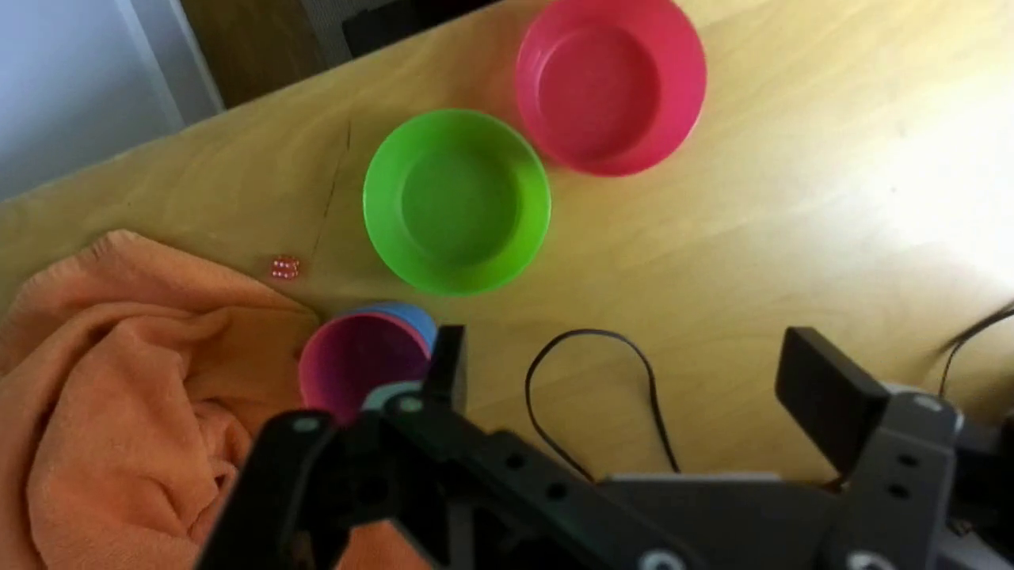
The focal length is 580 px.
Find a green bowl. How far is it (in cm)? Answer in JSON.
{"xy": [455, 188], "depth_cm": 41.1}
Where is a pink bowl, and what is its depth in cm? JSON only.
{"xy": [611, 74], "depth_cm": 40.2}
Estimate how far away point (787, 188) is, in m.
0.415
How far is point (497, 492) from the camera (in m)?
0.084
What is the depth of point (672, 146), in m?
0.371
